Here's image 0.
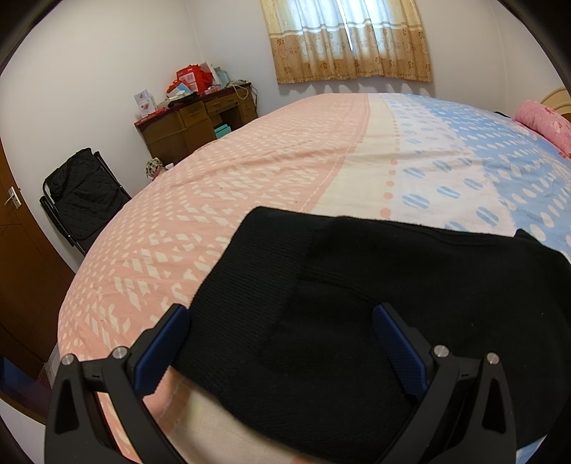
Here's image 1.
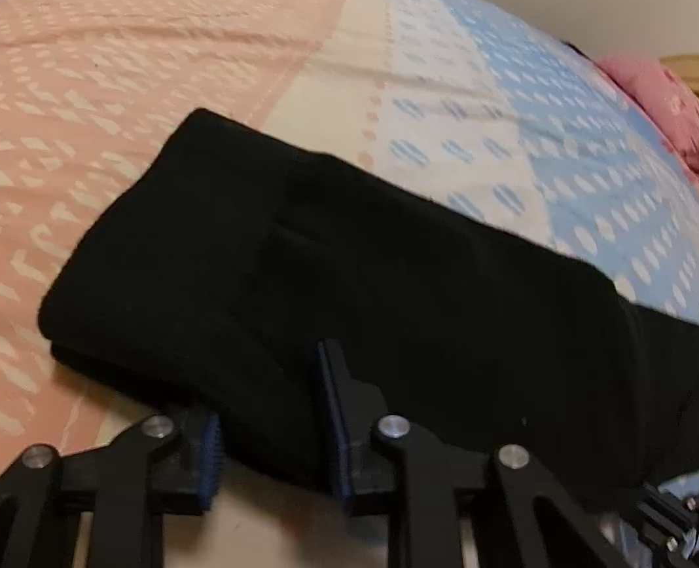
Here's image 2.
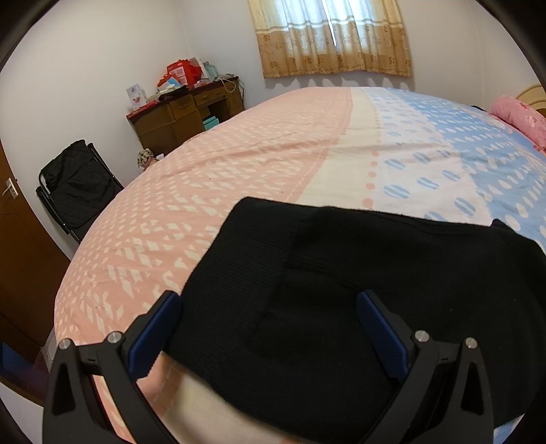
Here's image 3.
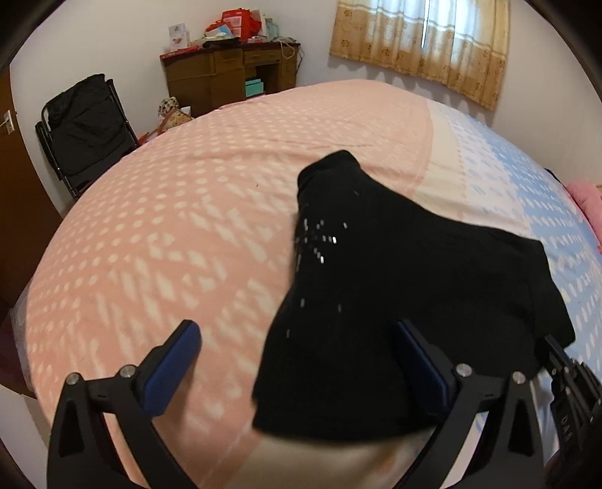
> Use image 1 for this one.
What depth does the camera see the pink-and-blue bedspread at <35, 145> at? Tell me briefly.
Approximately 13.9 cm.
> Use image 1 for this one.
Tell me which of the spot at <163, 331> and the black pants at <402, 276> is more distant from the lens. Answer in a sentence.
I'd go with the black pants at <402, 276>.
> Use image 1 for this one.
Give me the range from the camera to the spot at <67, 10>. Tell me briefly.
About 22.0 cm.
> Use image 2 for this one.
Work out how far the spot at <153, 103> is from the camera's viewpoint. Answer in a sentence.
It's 123.0 cm away.
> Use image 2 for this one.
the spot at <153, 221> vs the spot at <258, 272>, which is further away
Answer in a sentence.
That would be the spot at <153, 221>.
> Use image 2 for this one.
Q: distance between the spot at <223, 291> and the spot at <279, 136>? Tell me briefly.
Estimated: 31.5 cm.
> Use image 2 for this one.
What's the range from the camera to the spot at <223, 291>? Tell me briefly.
Depth: 10.9 cm.
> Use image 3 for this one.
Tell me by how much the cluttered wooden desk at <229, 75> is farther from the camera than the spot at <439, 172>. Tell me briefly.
90.6 cm, approximately.
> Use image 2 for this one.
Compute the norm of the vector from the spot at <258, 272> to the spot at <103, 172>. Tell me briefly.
Straight line: 161.5 cm.
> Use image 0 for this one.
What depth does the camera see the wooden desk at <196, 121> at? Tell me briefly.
About 141.1 cm from the camera.
